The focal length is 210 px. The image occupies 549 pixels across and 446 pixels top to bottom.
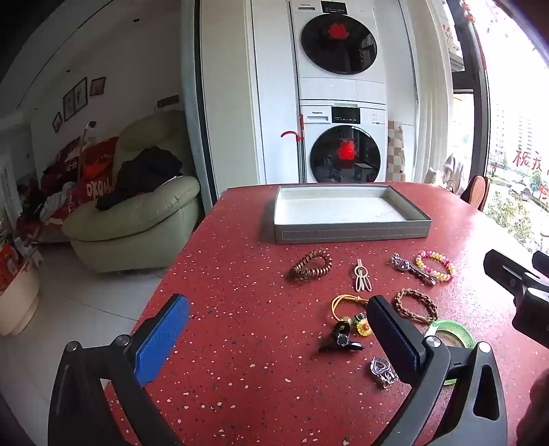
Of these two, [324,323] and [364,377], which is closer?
[364,377]

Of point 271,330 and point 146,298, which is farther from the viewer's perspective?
point 146,298

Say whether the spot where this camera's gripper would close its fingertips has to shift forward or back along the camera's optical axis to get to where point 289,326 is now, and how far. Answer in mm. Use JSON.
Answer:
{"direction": "forward", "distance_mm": 80}

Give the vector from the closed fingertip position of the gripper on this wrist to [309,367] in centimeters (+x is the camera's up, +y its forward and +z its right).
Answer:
(-8.8, 3.6, 3.0)

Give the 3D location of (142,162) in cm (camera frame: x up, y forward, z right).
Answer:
(45.9, 108.5, -84.9)

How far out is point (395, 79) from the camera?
3.592 feet

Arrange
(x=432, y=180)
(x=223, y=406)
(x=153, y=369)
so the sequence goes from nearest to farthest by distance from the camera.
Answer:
(x=153, y=369) < (x=223, y=406) < (x=432, y=180)

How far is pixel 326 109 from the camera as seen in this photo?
1159 mm

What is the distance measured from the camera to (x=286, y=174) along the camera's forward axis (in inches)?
56.93

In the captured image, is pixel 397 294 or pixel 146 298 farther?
pixel 146 298

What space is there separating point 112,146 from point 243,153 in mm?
1636

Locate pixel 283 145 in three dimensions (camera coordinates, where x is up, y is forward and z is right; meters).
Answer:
(0.600, 1.343, 0.044)

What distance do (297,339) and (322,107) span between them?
1.355 metres

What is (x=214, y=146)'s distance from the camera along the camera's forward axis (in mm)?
1069

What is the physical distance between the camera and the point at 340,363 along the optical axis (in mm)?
166

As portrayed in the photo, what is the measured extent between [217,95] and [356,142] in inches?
36.09

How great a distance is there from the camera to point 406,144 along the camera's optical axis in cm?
134.0

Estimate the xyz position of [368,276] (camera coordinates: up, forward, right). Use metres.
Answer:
(-0.056, 0.267, 0.126)

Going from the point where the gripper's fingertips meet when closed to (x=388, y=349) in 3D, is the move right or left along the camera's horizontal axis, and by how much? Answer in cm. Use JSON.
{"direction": "right", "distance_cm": 5.1}

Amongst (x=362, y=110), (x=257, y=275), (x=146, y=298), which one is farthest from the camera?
(x=362, y=110)

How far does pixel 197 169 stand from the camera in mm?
1162

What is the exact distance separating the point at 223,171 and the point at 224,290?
3.281ft

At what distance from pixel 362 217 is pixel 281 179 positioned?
3.695 feet

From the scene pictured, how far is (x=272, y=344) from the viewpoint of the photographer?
0.194 m

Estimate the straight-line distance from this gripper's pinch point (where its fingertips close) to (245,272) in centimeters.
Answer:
17.5

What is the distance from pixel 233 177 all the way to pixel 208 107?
0.433 m

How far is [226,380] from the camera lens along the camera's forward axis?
15.8cm
